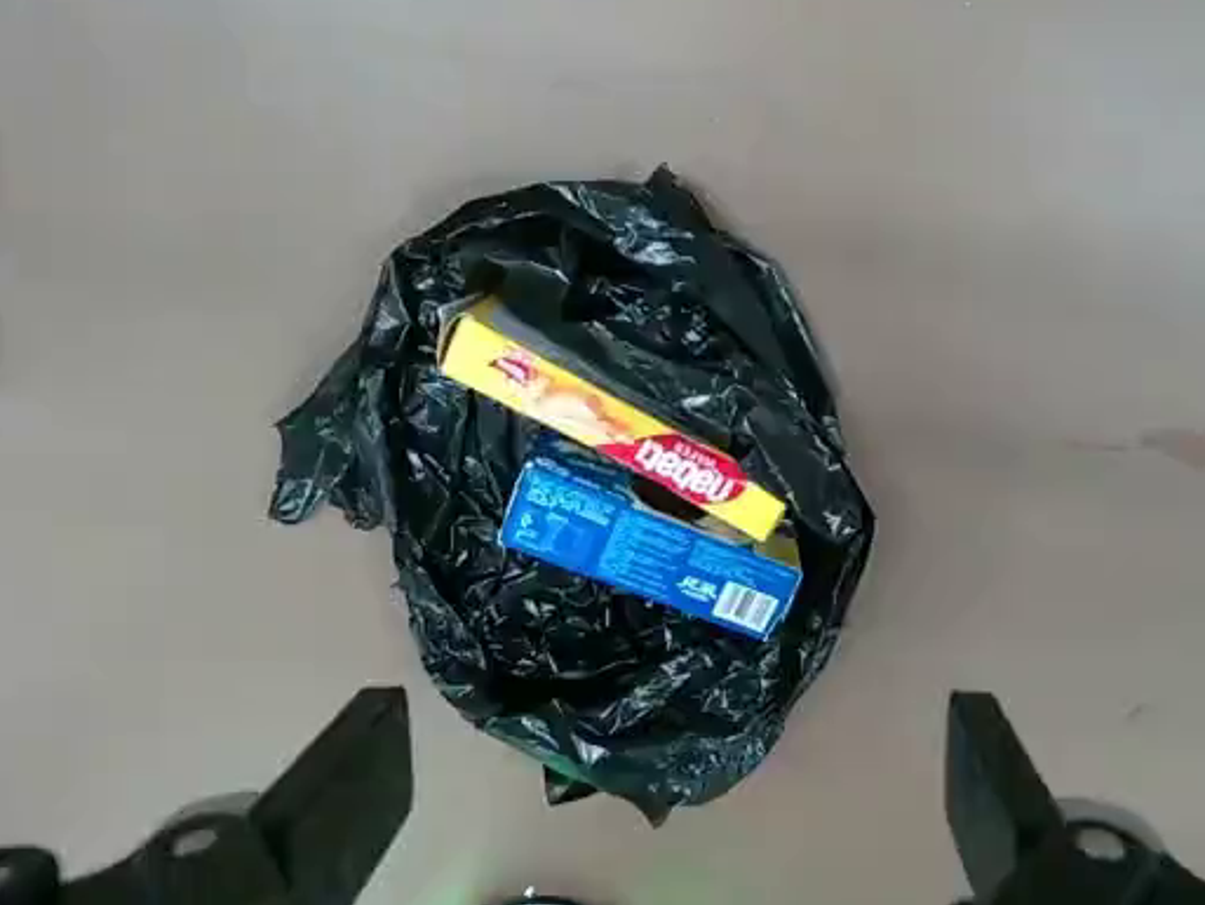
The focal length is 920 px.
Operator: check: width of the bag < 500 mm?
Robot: Yep.
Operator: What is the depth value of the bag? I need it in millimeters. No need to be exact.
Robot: About 577 mm.
